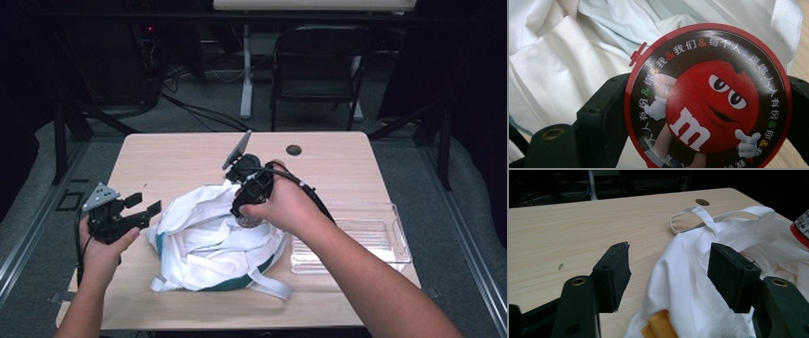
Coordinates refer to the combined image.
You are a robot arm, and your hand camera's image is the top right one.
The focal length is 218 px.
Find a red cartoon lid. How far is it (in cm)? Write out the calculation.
Pixel: (707, 103)
Opposite edges: (625, 105), (790, 105)
Size in pixels = 790 - 625 = 165 px
True size ~ 6.0 cm
Depth = focal length * true size / size in pixels = 218 * 6.0 / 165 = 7.9 cm
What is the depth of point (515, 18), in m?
0.218
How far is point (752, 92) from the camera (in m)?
0.077
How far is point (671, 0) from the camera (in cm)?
27.8
